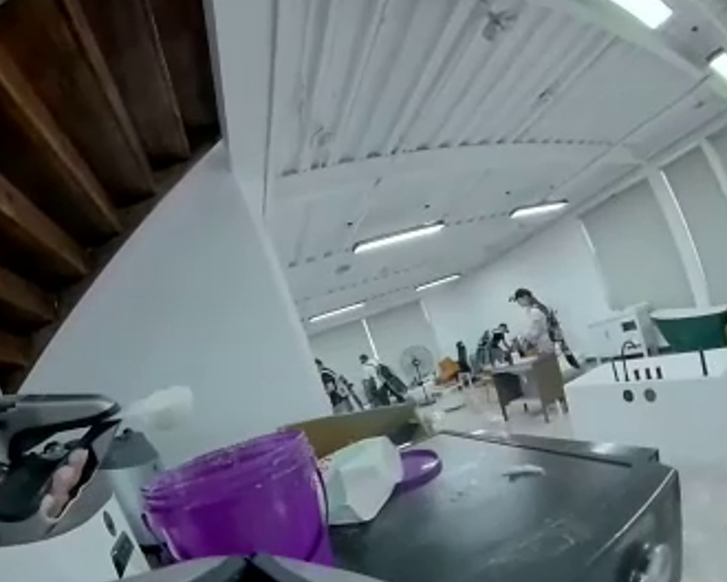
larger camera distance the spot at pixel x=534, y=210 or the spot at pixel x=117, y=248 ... the spot at pixel x=534, y=210
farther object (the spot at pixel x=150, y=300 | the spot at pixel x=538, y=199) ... the spot at pixel x=538, y=199
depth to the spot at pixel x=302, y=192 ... 9 feet
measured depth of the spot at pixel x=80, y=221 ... 4 feet
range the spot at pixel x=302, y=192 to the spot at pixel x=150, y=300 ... 5 feet
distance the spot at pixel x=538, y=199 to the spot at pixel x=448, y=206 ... 5 feet
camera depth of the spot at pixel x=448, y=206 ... 14 feet
